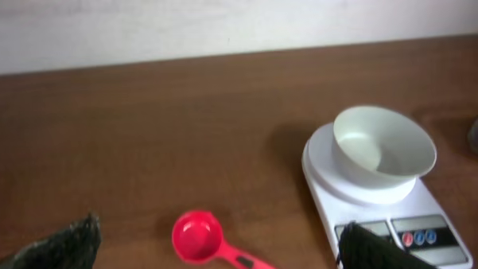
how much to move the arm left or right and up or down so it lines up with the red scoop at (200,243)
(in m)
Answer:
Left 0.029 m / down 0.172 m.
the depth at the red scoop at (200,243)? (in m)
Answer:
About 0.311 m.
